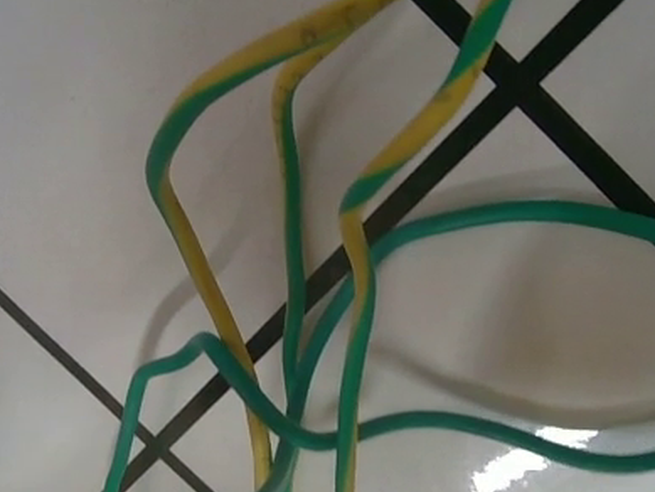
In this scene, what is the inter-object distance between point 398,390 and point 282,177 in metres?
0.04

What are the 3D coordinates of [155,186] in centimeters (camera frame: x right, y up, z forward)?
(-2.9, 1.0, 11.5)

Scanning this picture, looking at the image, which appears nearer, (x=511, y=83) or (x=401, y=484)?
(x=511, y=83)

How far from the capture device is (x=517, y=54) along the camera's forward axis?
0.304 ft

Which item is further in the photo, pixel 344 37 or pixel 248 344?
pixel 248 344

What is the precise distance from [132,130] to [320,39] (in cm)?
3.8

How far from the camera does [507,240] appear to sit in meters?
0.10

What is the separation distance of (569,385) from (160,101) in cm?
8.0

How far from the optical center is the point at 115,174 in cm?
11.9

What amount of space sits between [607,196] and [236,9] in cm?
6.0

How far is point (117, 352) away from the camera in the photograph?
133mm

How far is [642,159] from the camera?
0.09 metres

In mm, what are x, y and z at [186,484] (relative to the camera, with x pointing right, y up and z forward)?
(-31, -51, 139)

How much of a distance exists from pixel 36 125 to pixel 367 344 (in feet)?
0.23

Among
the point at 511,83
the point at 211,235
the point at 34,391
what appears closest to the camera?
the point at 511,83

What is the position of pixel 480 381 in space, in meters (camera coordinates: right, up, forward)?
(0.025, -0.023, 0.109)

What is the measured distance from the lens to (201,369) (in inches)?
5.00

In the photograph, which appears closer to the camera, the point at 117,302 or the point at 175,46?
the point at 175,46

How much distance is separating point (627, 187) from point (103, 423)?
0.366ft

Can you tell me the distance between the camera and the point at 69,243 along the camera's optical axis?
127 mm

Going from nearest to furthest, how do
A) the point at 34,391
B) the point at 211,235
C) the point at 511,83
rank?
1. the point at 511,83
2. the point at 211,235
3. the point at 34,391

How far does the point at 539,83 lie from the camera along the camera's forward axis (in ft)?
0.30

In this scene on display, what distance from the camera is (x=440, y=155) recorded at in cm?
10.0
